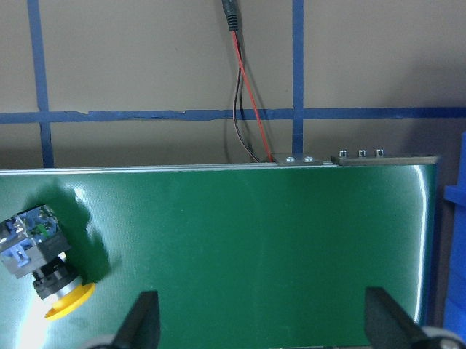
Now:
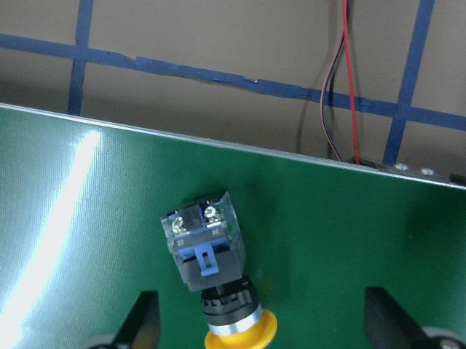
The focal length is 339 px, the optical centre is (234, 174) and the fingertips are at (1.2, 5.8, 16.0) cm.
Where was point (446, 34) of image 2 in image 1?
[317, 50]
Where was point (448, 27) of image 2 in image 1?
[317, 44]
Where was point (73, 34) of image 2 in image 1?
[36, 103]
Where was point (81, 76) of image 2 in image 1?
[49, 134]
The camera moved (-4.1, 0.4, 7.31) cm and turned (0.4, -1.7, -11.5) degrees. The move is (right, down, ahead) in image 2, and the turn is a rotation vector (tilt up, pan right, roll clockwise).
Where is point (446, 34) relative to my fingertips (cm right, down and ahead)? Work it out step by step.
In image 1: (317, 50)
Lens distortion: small
Without the rotation = (317, 50) rotated by (-0.4, 1.7, 11.5) degrees = (351, 72)
Parallax in x = 351 - 446 = -95 px
Pixels from centre = 351 - 234 = 117 px
Depth = (focal length * move right - pixels from centre * move ahead) / parallax = (339 * (-4.1) - 117 * 7.31) / (-95) = (-1389.9 - 855.27) / (-95) = -2245.17 / (-95) = 23.6 cm
Right of the camera ~ 14.9 cm
Down from the camera ~ -9.9 cm
From the fingertips = (right, down, depth) - fingertips = (14.9, -9.9, 23.6) - (1.2, 5.8, 16.0) = (13.7, -15.7, 7.6) cm
Would the fingertips close on that exact spot? no
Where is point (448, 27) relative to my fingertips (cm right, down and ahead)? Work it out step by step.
In image 1: (317, 44)
Lens distortion: small
Without the rotation = (317, 44) rotated by (-0.4, 1.7, 11.5) degrees = (352, 66)
Parallax in x = 352 - 448 = -96 px
Pixels from centre = 352 - 234 = 118 px
Depth = (focal length * move right - pixels from centre * move ahead) / parallax = (339 * (-4.1) - 118 * 7.31) / (-96) = (-1389.9 - 862.58) / (-96) = -2252.48 / (-96) = 23.5 cm
Right of the camera ~ 15.0 cm
Down from the camera ~ -10.3 cm
From the fingertips = (right, down, depth) - fingertips = (15.0, -10.3, 23.5) - (1.2, 5.8, 16.0) = (13.8, -16.1, 7.5) cm
Would the fingertips close on that exact spot? no
